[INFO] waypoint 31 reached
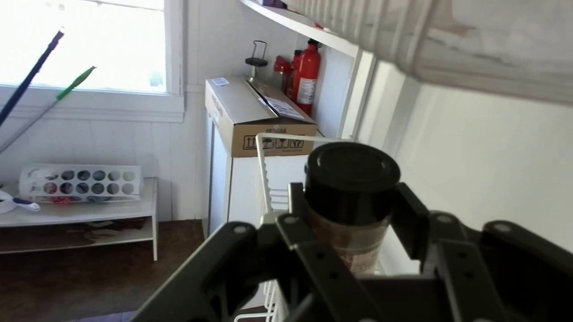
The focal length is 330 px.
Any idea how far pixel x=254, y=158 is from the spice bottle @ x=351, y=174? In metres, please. around 0.882 m
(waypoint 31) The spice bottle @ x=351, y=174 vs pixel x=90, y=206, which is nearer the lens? the spice bottle @ x=351, y=174
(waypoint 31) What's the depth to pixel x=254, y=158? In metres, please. around 1.015 m
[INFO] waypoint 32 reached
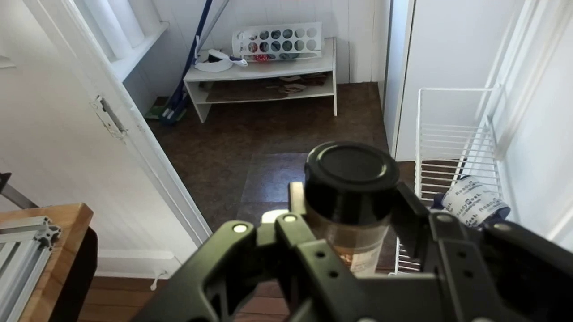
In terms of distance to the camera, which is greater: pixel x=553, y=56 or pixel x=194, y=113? pixel x=194, y=113
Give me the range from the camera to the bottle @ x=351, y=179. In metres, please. around 0.142 m
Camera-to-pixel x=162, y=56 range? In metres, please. around 1.835 m
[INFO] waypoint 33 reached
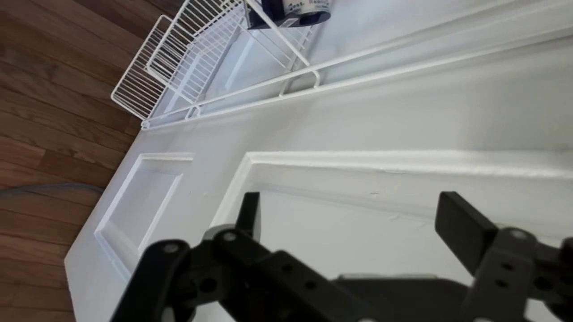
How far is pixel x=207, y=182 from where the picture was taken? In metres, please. around 0.468 m
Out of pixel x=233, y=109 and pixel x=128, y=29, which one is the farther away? pixel x=128, y=29
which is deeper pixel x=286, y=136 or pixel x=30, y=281 pixel x=30, y=281
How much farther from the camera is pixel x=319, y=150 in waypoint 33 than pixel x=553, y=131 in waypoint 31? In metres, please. 0.129 m
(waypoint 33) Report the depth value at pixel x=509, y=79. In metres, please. around 0.213 m
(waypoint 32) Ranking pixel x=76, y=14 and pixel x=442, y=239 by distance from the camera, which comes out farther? pixel x=76, y=14
